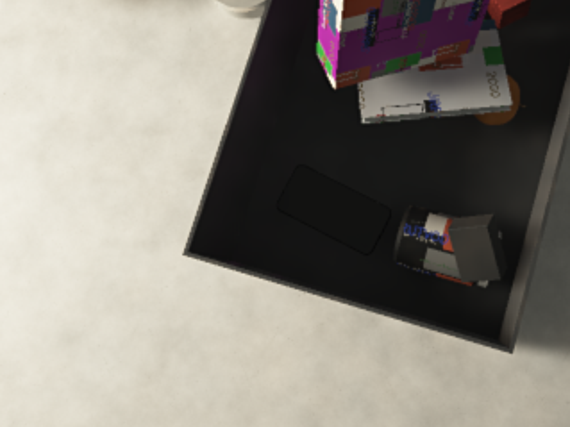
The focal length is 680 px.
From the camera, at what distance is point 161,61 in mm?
1072

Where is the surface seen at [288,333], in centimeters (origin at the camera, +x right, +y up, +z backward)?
(0.8, -16.6, -97.2)

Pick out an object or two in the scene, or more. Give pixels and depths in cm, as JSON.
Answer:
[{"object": "box", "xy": [404, 6], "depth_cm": 75.2}]

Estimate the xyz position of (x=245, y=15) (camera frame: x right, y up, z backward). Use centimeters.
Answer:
(-5.7, 29.8, -103.0)

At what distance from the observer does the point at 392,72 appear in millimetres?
855

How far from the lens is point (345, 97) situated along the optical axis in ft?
3.262

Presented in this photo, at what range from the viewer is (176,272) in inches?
40.22

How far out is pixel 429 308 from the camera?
3.044 feet

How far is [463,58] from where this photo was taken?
87.5 centimetres

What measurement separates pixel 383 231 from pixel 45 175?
51.7 cm

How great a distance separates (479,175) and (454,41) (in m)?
0.198

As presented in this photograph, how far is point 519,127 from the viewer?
93.0cm

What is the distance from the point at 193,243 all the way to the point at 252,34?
36.7 centimetres

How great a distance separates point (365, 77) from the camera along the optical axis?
0.846 metres
